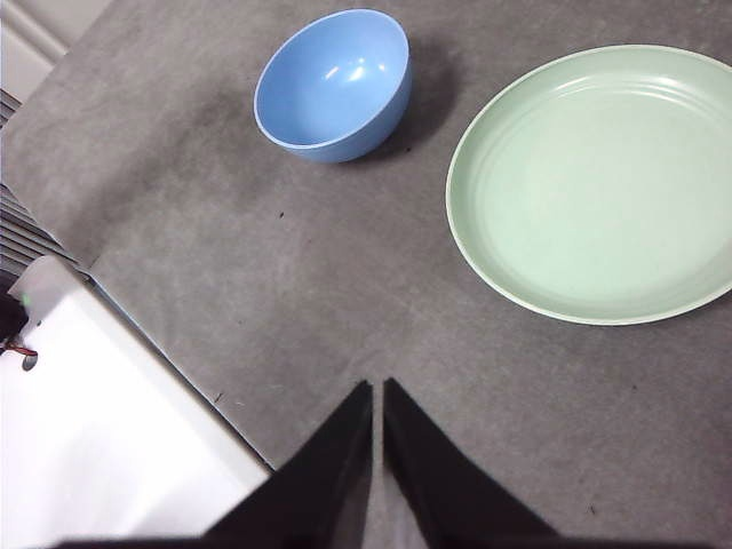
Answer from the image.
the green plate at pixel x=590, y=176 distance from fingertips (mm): 285
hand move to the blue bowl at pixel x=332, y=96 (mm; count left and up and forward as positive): [+39, +52, +386]
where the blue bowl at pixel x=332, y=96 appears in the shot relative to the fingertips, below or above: above
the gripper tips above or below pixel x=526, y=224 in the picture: below
